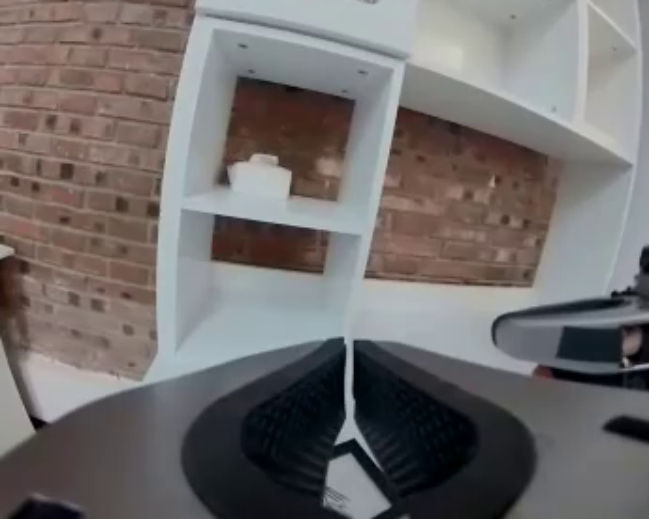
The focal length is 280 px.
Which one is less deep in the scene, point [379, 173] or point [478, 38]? point [379, 173]
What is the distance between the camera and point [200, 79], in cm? 30.7
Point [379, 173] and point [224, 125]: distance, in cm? 33.9
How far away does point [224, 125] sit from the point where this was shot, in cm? 51.1
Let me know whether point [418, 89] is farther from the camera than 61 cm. no
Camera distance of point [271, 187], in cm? 48.3
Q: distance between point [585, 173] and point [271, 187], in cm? 89.9
